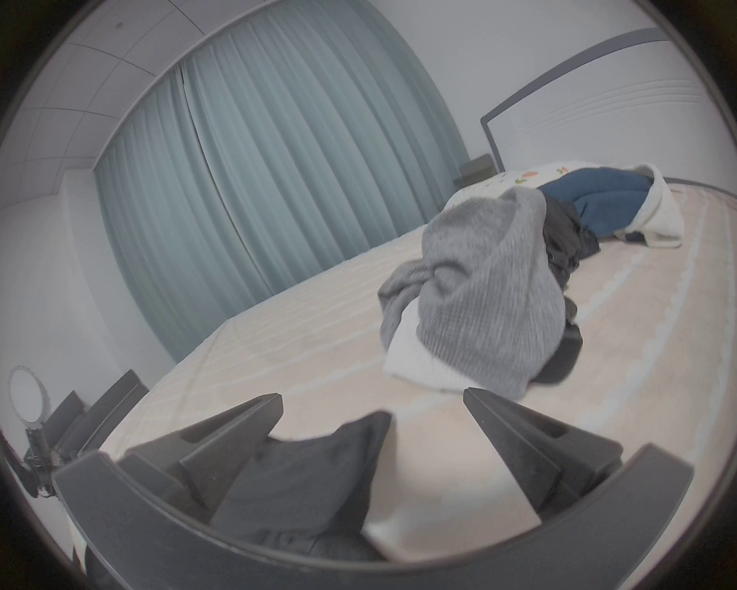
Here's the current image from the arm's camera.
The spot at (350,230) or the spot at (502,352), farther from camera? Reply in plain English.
Of the pair the spot at (350,230) and the spot at (502,352), the one farther out is the spot at (350,230).

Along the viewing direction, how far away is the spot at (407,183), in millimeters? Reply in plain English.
The range from the camera to the spot at (407,183) is 1226 mm.

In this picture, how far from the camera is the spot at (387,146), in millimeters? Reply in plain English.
The estimated depth of the spot at (387,146) from the camera is 1148 mm.

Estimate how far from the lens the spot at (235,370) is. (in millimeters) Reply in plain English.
As far as I can tell, the spot at (235,370) is 364 mm from the camera.

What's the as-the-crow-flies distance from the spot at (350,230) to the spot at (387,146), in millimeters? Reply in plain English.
A string stretched from the spot at (350,230) to the spot at (387,146) would measure 632 mm.

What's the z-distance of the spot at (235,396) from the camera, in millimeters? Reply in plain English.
As far as I can tell, the spot at (235,396) is 264 mm from the camera.

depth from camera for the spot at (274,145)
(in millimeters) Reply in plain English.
The scene depth at the spot at (274,145) is 1064 mm.

